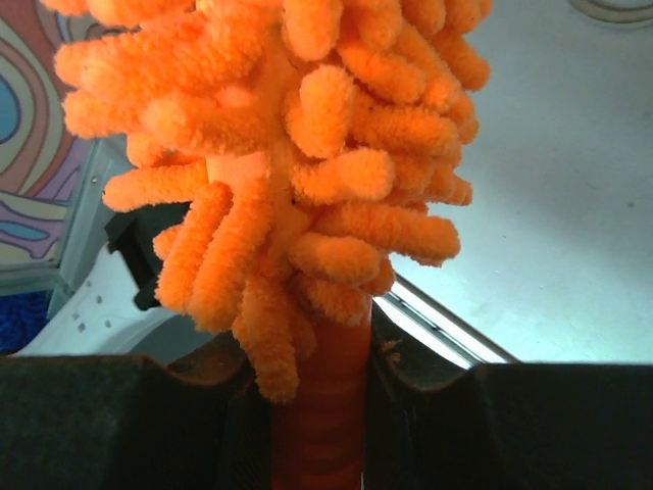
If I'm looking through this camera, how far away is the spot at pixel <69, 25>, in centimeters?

roughly 43.5 cm

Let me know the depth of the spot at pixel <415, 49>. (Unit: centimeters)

roughly 7.7 cm

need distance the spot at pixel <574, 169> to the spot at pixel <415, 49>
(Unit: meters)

roughly 0.235 m

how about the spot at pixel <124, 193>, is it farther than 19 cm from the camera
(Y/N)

N

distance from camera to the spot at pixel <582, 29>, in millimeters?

roughly 254 mm

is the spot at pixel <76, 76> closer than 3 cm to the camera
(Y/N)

N

